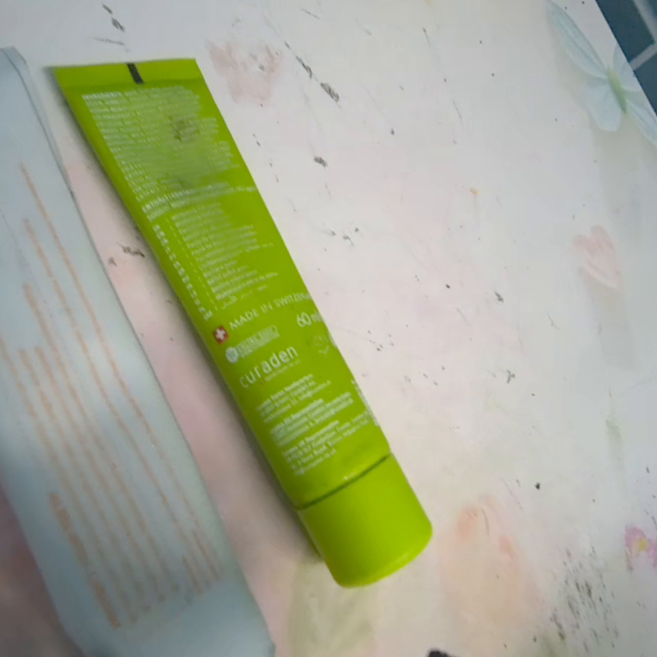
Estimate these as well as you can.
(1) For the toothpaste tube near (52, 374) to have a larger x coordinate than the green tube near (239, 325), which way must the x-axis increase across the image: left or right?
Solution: left
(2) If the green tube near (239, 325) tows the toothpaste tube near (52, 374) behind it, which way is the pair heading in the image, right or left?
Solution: right
